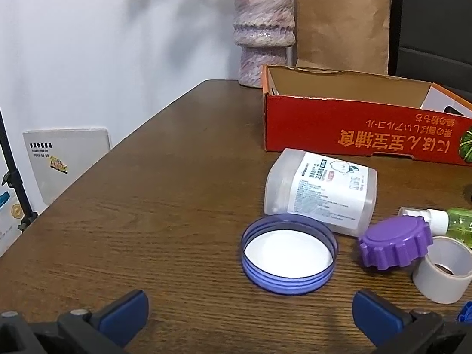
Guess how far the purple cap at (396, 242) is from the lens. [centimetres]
19.2 cm.
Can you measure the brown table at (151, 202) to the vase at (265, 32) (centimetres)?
46.9 cm.
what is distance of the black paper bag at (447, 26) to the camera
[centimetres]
48.8 cm.
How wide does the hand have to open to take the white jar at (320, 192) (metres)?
0.083 m.
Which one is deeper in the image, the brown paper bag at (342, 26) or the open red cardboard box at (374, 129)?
The brown paper bag.
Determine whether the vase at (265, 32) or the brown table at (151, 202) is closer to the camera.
The brown table.
